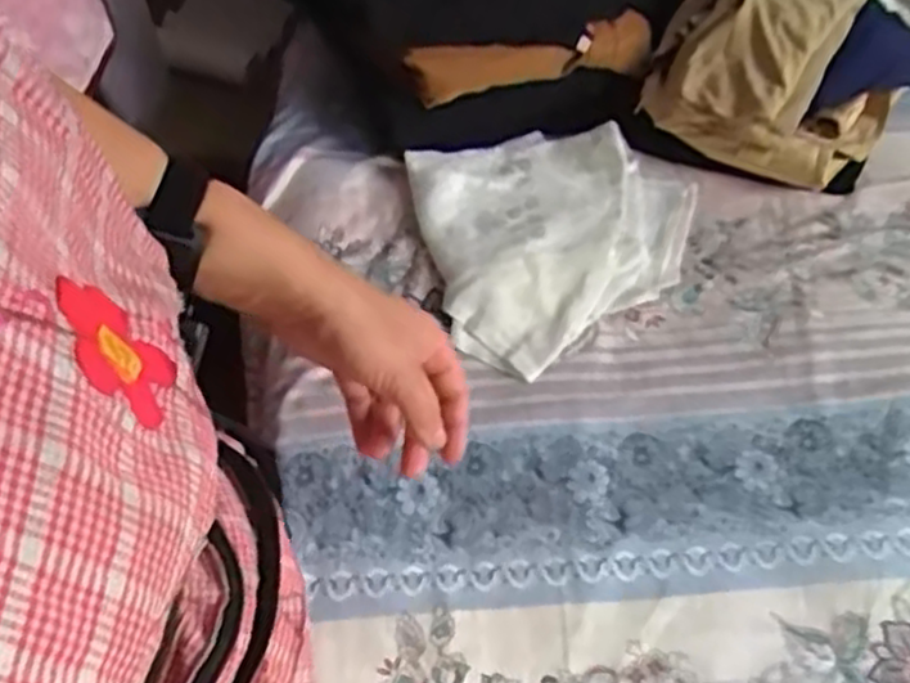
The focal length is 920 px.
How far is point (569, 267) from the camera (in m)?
0.878
